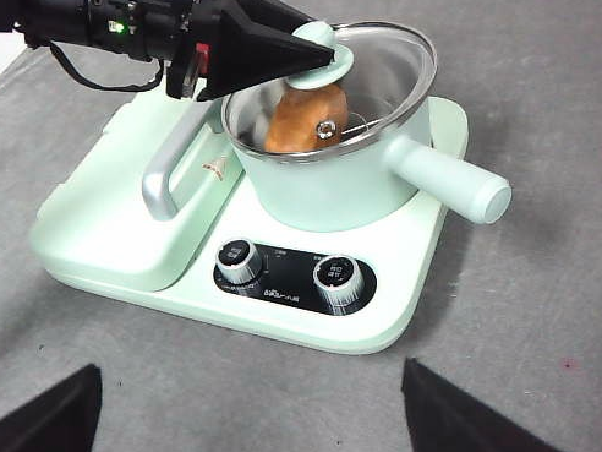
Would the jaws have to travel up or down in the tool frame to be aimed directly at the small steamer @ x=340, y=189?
down
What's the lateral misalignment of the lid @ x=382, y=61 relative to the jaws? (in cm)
9.9 right
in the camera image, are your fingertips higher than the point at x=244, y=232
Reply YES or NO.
NO
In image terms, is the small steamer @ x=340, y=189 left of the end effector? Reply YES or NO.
NO
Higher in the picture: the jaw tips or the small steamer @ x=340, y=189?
the small steamer @ x=340, y=189
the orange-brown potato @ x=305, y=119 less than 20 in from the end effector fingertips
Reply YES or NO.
YES
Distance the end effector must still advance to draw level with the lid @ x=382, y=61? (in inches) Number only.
13.3
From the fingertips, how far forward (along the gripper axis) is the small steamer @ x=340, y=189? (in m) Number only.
0.279
